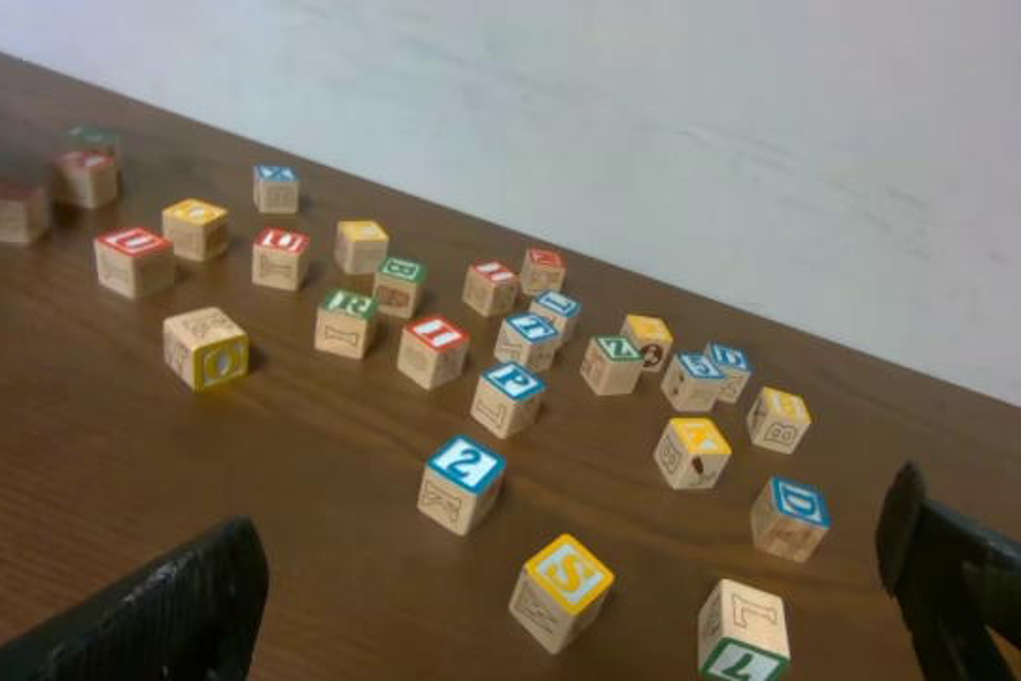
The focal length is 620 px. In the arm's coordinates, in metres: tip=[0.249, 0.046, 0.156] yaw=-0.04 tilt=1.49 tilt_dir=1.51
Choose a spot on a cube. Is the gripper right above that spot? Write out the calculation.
Cube: at (203, 337)
Where the gripper would land: below the picture
Offset right in the picture: about -0.160 m
Offset up in the picture: about 0.210 m
Picture right, in the arm's axes = (cos(yaw), sin(yaw)) = (cos(-0.04), sin(-0.04)) = (0.999, -0.040)
Picture up, in the arm's axes = (-sin(yaw), cos(yaw)) = (0.040, 0.999)
Move = offset right * picture right + offset up * picture up = -0.160 * (0.999, -0.040) + 0.210 * (0.040, 0.999) = (-0.151, 0.216) m
Goal = tip + move = (0.249, 0.046) + (-0.151, 0.216) = (0.098, 0.262) m
Distance to move = sqrt((-0.151)^2 + 0.216^2) = 0.264 m
Lined up (within 0.02 m)? 0.264 >= 0.02, so no
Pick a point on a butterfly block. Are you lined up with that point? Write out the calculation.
Butterfly block: at (791, 523)
Where the gripper would land: below the picture
Offset right in the picture: about 0.166 m
Offset up in the picture: about 0.175 m
Picture right, in the arm's axes = (cos(yaw), sin(yaw)) = (cos(-0.04), sin(-0.04)) = (0.999, -0.040)
Picture up, in the arm's axes = (-sin(yaw), cos(yaw)) = (0.040, 0.999)
Move = offset right * picture right + offset up * picture up = 0.166 * (0.999, -0.040) + 0.175 * (0.040, 0.999) = (0.173, 0.168) m
Goal = tip + move = (0.249, 0.046) + (0.173, 0.168) = (0.422, 0.214) m
Distance to move = sqrt(0.173^2 + 0.168^2) = 0.241 m
Lined up (within 0.02 m)? 0.241 >= 0.02, so no
